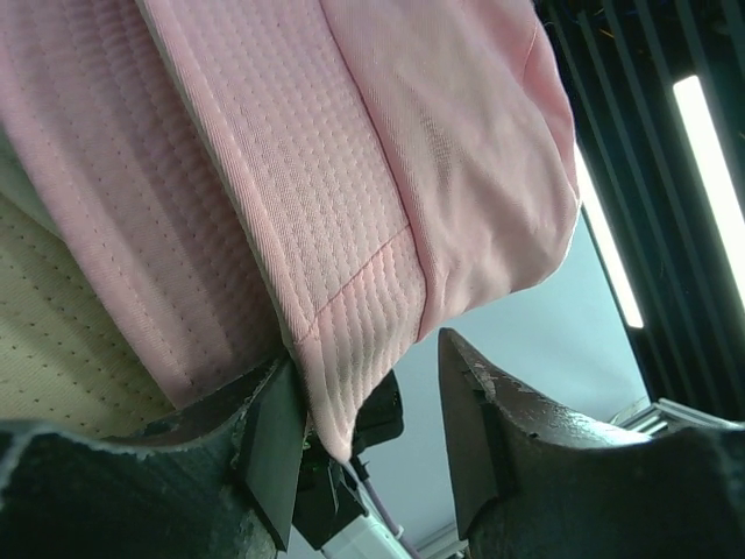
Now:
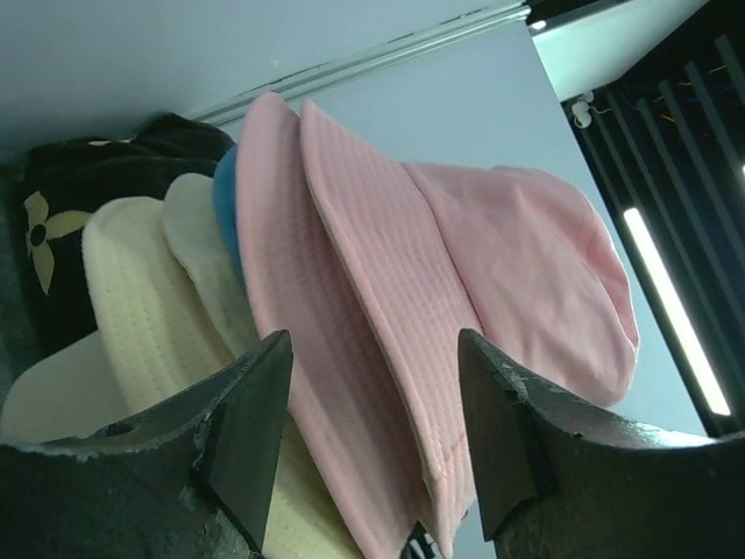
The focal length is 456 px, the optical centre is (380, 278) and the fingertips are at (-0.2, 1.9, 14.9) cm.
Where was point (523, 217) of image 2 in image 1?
[443, 5]
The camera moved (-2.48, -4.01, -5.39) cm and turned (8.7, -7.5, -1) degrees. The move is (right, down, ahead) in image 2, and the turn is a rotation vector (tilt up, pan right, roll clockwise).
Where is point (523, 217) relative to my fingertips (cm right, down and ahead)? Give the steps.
Same point in image 1: (443, 5)
Lens distortion: small
With the camera's turn undone = (443, 5) rotated by (-8.7, 7.5, 1) degrees = (502, 88)
Parallax in y = 88 − 217 = -129 px
Pixels from centre = 88 − 278 = -190 px
Depth = (focal length × move down − pixels from centre × move ahead) / parallax = (456 × (-4.01) − (-190) × (-5.39)) / (-129) = (-1828.56 − 1024.1) / (-129) = -2852.66 / (-129) = 22.1 cm
Right of the camera = (x − centre x) × depth / focal length = (523 − 380) × 22.1 / 456 = 6.9 cm
Down from the camera = (y − centre y) × depth / focal length = (217 − 278) × 22.1 / 456 = -3.0 cm
From the fingertips = (right, down, depth) − fingertips = (6.9, -3.0, 22.1) − (-0.2, 1.9, 14.9) = (7.1, -4.9, 7.2) cm
If I closed now, would that point be between the fingertips? no
